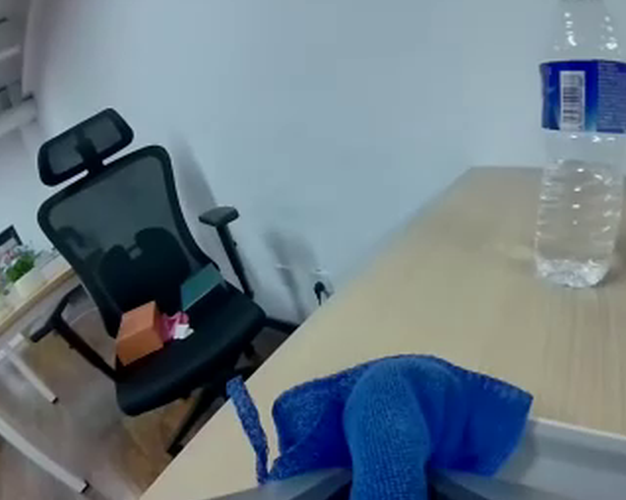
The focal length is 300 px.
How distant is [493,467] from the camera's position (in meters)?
0.084

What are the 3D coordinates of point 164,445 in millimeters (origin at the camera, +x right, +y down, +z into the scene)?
(-695, 789, 1097)

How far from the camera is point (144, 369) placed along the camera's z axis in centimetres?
83.3

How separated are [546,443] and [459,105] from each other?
2.101ft

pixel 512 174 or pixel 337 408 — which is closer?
pixel 337 408

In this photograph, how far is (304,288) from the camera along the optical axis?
1.190m

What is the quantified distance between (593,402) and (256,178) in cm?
108.5

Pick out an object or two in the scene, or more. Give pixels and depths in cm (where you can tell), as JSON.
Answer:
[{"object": "blue cloth", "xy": [386, 422], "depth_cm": 8.5}, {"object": "water bottle", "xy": [583, 158]}]

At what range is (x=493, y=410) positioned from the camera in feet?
0.300

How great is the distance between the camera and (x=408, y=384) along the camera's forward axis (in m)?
0.096

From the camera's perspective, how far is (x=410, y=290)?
23.7cm

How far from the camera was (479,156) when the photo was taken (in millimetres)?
563

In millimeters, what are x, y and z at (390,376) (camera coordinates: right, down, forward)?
(28, 47, 100)

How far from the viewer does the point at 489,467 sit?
8.4 cm

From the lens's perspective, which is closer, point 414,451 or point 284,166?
point 414,451

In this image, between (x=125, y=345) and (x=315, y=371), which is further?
(x=125, y=345)

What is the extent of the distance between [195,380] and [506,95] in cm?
101.0
